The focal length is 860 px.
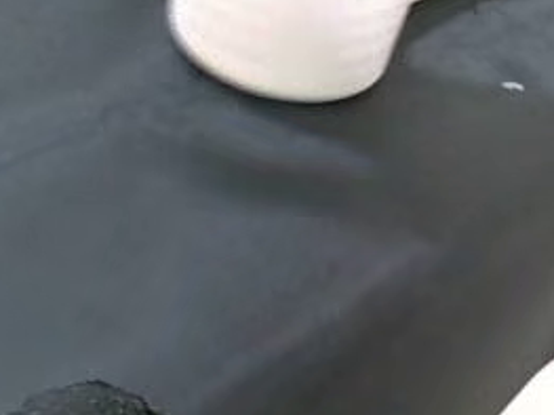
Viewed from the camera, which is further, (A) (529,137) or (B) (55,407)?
(A) (529,137)

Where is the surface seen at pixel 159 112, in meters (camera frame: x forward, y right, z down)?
(0.206, -0.027, -0.021)

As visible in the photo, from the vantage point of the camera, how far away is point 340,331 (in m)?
0.172

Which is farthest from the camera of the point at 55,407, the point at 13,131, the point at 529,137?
the point at 529,137

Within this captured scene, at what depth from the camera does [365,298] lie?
0.179m

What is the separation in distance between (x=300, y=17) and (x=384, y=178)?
42 millimetres

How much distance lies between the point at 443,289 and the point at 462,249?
1.2 cm

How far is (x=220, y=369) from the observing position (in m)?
0.154

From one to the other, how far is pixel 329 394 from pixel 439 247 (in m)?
0.047

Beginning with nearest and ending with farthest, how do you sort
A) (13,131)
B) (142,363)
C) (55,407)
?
(55,407), (142,363), (13,131)

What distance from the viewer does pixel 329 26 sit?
20.6 cm

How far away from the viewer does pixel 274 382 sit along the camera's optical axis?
159 mm

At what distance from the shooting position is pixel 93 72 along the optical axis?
0.212 meters

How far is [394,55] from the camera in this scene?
25.0 cm

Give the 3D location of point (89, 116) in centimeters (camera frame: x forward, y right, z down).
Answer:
(19.9, -4.2, -1.9)

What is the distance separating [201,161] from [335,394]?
0.061 meters

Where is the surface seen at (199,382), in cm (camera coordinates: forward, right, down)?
(15.1, -1.4, 3.1)

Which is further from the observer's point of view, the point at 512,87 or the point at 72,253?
the point at 512,87

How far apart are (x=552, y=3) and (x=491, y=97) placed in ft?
0.254

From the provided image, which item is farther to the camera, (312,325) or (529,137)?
(529,137)

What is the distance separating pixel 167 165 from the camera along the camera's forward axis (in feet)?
0.632

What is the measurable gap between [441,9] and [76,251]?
16.1 cm

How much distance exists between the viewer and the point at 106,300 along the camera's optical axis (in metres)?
0.160
